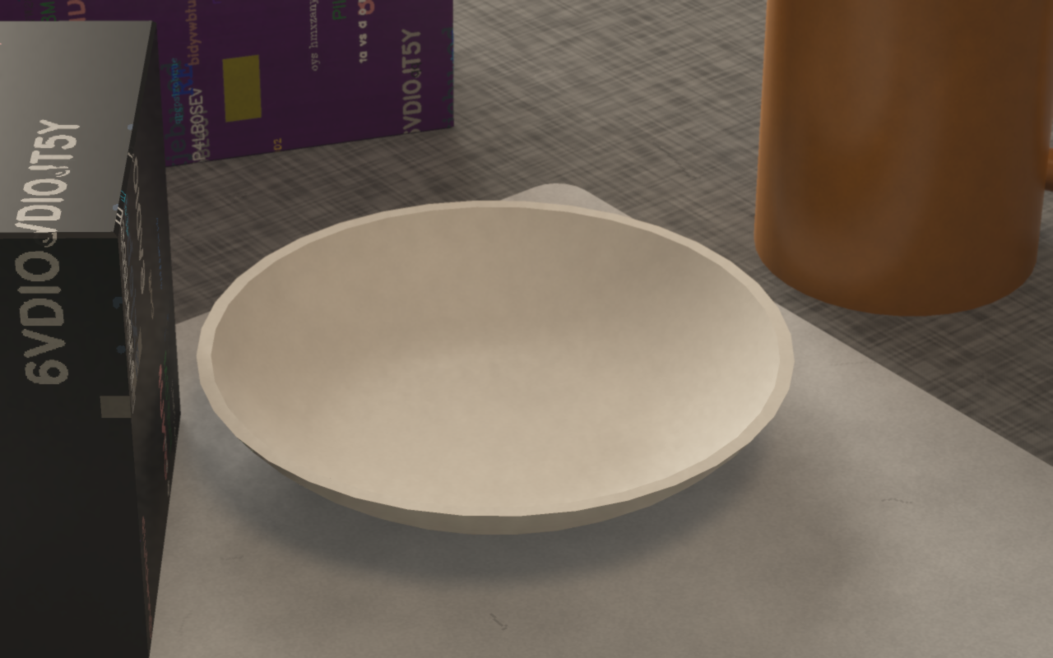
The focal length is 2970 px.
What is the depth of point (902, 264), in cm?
66.9
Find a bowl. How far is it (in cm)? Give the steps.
Pixel: (495, 364)
Endpoints: (198, 367), (792, 367)
Apparent size = 792 − 198 = 594 px
Real size ≈ 12.2 cm
Depth = focal length × real size / apparent size = 2970 × 12.2 / 594 = 61.0 cm
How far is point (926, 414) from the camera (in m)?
0.640
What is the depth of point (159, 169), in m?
0.592
